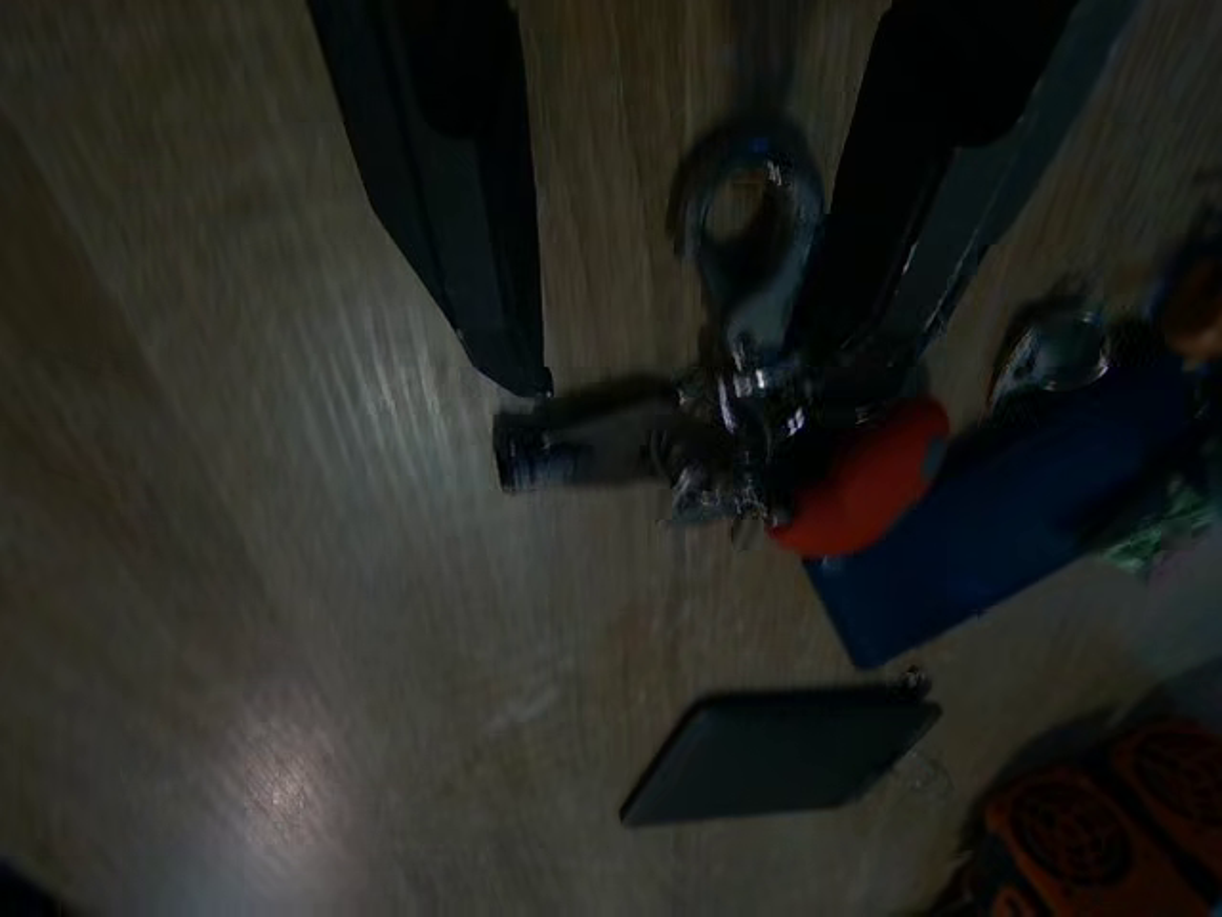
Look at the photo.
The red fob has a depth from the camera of 156mm.
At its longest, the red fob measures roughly 44mm.
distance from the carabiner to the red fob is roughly 56mm
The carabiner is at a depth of 134mm.
